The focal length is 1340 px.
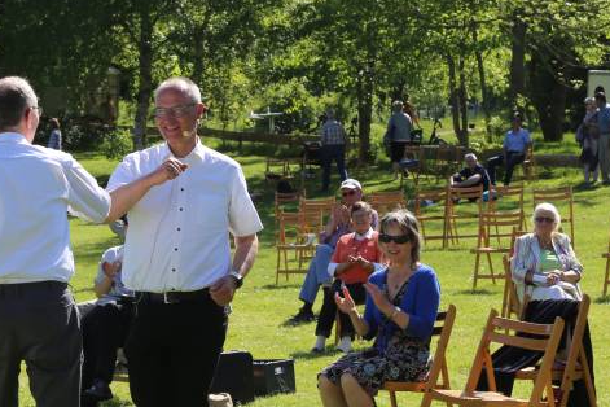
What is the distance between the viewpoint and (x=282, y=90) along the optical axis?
39.6 metres

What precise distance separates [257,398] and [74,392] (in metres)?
4.52

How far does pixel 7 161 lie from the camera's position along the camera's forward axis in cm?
521

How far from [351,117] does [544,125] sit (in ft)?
21.8

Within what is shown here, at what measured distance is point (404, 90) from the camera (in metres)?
40.9

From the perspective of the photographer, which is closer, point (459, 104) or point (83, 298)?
point (83, 298)

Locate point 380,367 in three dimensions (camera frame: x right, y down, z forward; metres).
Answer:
(0.42, 0.93, 7.65)

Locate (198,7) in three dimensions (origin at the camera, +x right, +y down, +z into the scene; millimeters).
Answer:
(-2579, -4769, 32386)

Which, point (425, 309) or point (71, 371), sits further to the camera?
point (425, 309)

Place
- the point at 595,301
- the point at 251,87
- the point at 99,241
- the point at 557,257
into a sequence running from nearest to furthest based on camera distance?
1. the point at 557,257
2. the point at 595,301
3. the point at 99,241
4. the point at 251,87

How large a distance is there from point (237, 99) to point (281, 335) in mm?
22860

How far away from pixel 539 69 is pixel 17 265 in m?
37.7

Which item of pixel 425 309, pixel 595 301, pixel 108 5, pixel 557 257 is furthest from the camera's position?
pixel 108 5

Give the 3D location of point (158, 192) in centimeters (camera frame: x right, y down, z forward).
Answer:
(-64, -5, 587)

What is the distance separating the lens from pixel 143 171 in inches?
236

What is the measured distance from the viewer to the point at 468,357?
11.2 meters

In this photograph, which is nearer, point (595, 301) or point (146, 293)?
point (146, 293)

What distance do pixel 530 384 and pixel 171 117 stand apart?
429 cm

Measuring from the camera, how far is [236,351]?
9544 mm

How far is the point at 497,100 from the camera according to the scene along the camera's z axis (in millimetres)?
53371

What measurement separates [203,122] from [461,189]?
20.4 meters

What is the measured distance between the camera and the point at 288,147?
1490 inches

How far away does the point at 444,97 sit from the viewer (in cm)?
5730
